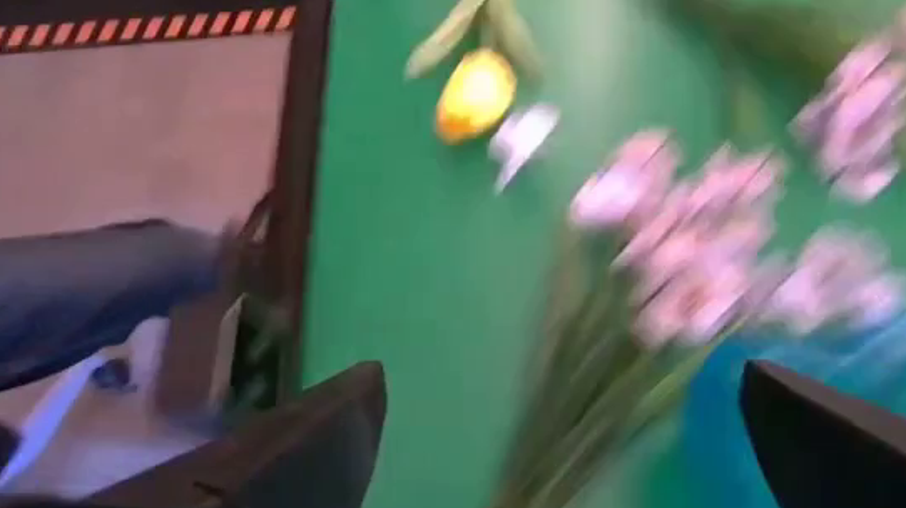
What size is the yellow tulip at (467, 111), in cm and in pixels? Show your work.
Actual size ≈ 5.3 cm
Endpoints: (448, 143), (501, 58)
Size in the image = √((501 - 448)² + (143 - 58)²) = 100 px
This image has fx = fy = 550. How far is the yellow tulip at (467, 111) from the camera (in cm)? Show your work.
Depth = focal length · actual size / size in the image = 550 · 5.3 / 100 = 29.1 cm
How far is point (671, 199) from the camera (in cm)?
22.4
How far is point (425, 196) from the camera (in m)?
0.279
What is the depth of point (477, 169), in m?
0.283
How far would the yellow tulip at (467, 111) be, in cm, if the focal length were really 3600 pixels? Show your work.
Depth = focal length · actual size / size in the image = 3600 · 5.3 / 100 = 190.8 cm
